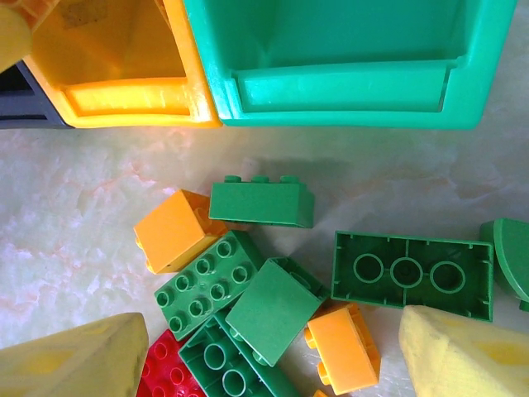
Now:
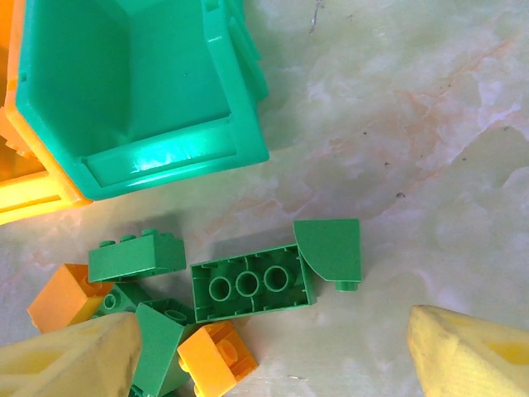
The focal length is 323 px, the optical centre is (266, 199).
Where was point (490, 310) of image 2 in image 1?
out of view
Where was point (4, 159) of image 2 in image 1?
[115, 52]
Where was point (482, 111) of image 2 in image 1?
out of view
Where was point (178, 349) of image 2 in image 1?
[309, 323]
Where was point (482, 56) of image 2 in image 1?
out of view
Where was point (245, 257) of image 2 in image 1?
[408, 241]
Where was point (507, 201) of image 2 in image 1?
out of view
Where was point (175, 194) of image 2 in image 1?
[314, 139]
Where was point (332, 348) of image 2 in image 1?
hidden
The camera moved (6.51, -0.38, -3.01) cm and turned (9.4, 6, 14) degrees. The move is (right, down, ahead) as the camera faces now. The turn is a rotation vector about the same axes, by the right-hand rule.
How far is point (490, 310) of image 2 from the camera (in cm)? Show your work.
Match in image 1: out of view, so can't triangulate
Depth by eye ≈ 15.1 cm
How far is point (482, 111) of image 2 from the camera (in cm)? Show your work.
Match in image 1: out of view, so can't triangulate
Depth by eye ≈ 17.1 cm
